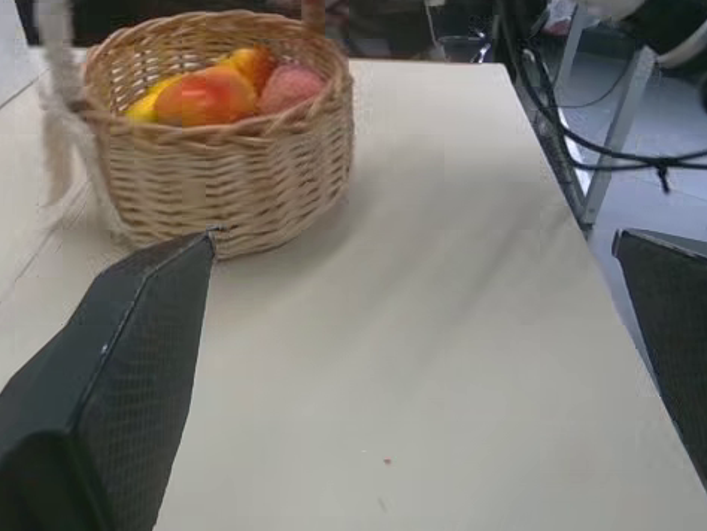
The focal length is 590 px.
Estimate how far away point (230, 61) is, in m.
0.439
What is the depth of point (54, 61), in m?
0.323
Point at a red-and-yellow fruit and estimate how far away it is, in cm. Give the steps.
Position in the image: (215, 94)
Edges: (157, 101), (252, 91)
Size in pixels = √((252 - 157)² + (101 - 91)²) = 96 px
Real size ≈ 6.3 cm
Depth = focal length · real size / size in pixels = 590 · 6.3 / 96 = 38.7 cm
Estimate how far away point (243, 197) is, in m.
0.350
